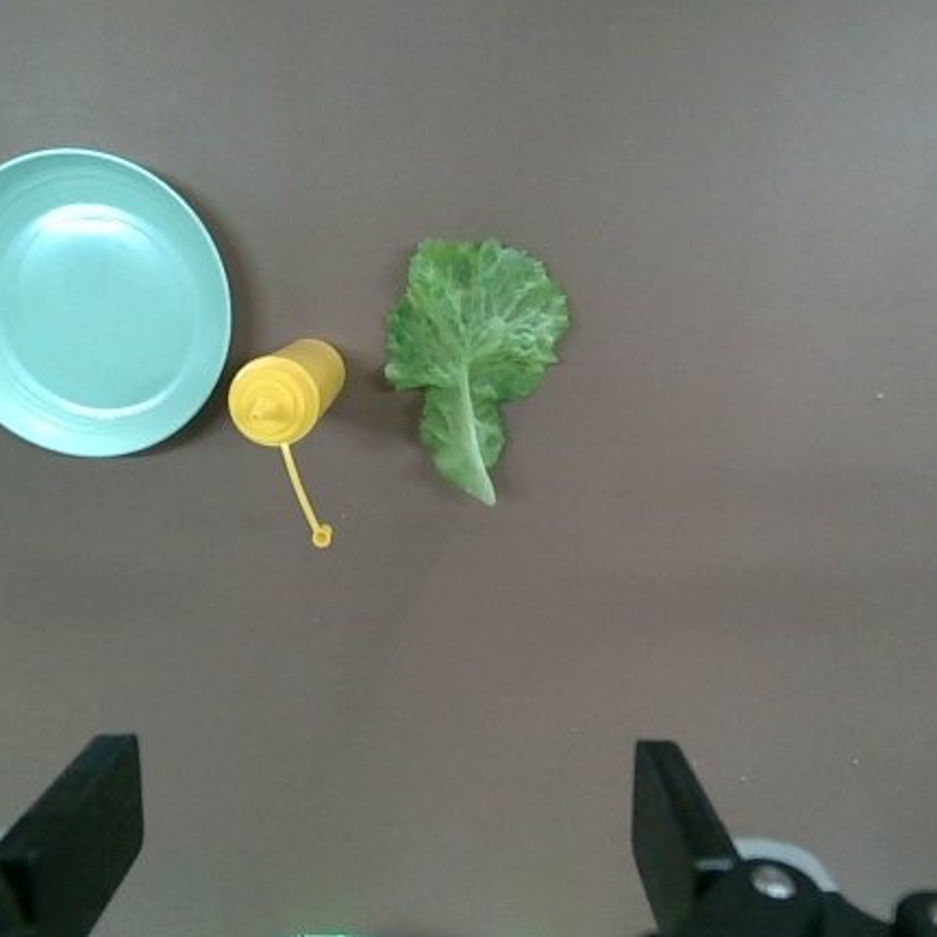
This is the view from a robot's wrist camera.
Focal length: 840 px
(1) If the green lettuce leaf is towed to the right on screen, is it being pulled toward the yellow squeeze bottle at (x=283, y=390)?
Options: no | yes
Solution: no
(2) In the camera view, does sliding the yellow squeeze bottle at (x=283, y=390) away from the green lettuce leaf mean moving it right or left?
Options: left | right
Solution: left
